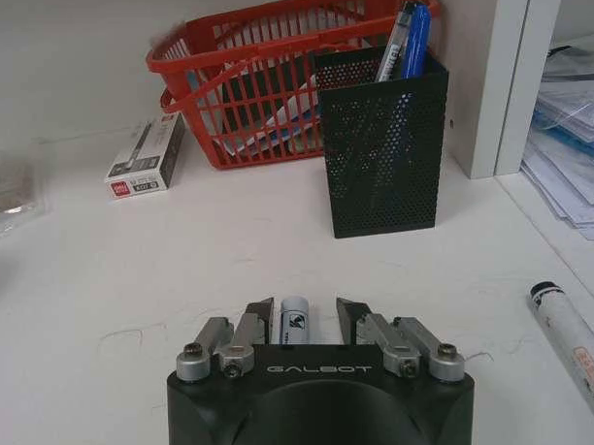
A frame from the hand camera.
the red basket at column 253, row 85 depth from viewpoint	32 centimeters
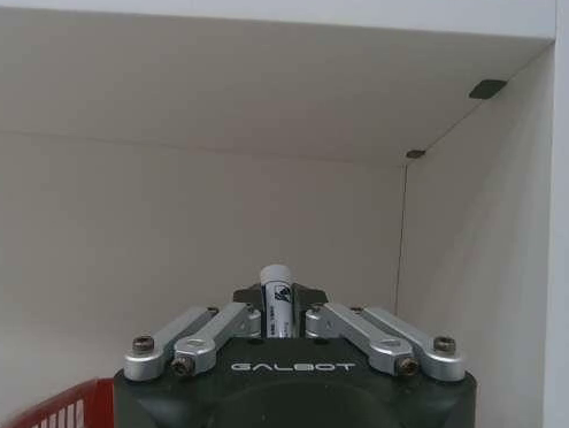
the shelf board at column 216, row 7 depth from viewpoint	18 centimeters
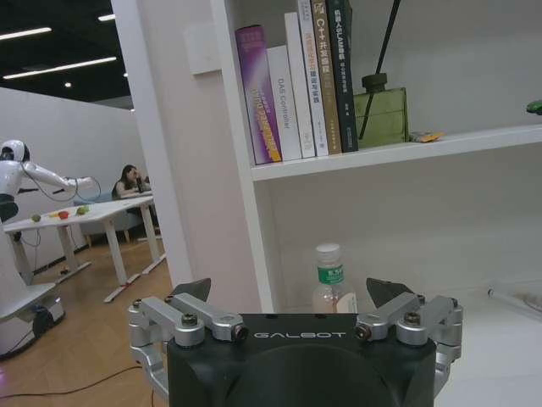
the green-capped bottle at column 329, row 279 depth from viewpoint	53 centimeters
